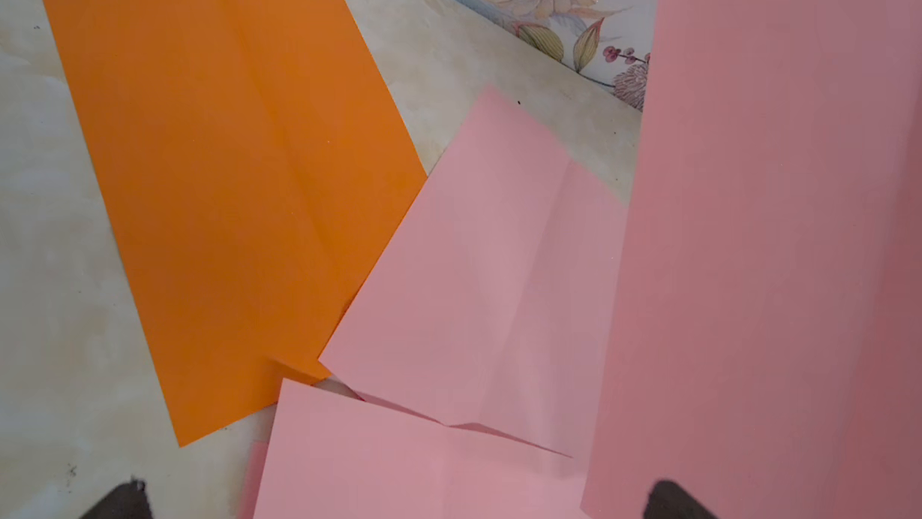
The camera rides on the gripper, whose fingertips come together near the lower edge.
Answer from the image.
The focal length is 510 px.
Question: How far ahead of your fingertips is the pink paper at (473, 327), counting only the way the gripper faces, in cm? Just the number.
Answer: 20.9

Question: Please estimate how far the orange sheet at (253, 155) lies ahead of the gripper tips along its pointing axis. Give it in cm. Just the number.
Answer: 23.2

Question: What's the sideways correction so the jaws line up with the orange sheet at (253, 155), in cm? Just the number. Count left as positive.
Answer: +8.9

Question: Gripper needs to go left or right to reach the pink paper at (473, 327)?
Answer: right

